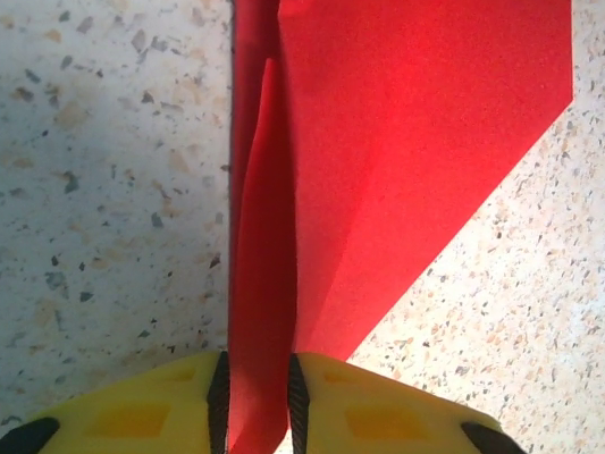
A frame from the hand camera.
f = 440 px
By how much should the gripper move forward to bring its tips level with the paper at (263, 282)?
=> 1.4 cm more.
If the end effector should aim straight at the paper at (263, 282), what in-plane move is needed?
=> Correction is 0.1 cm to the right and 1.4 cm up.
